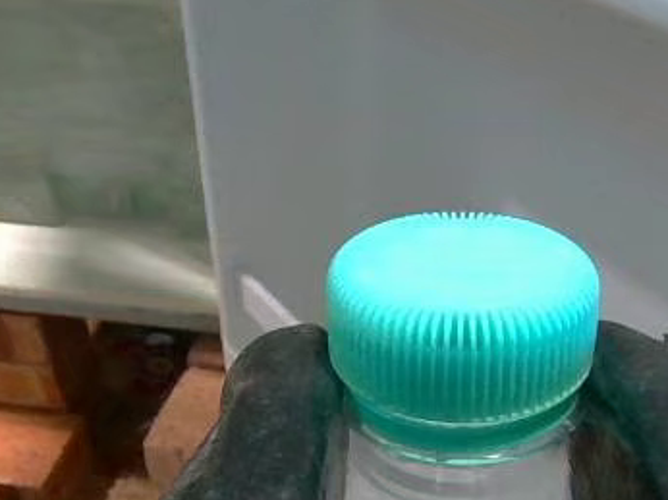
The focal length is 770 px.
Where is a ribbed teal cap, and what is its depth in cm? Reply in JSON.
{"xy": [462, 319], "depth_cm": 7.3}
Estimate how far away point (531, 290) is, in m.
0.077
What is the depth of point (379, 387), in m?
0.077
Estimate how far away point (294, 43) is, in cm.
35.1
